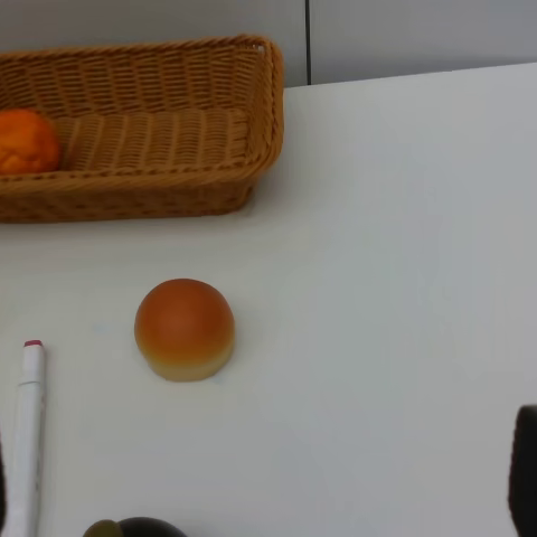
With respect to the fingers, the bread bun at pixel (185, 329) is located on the left.
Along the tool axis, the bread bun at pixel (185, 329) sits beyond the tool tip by 0.264 metres.
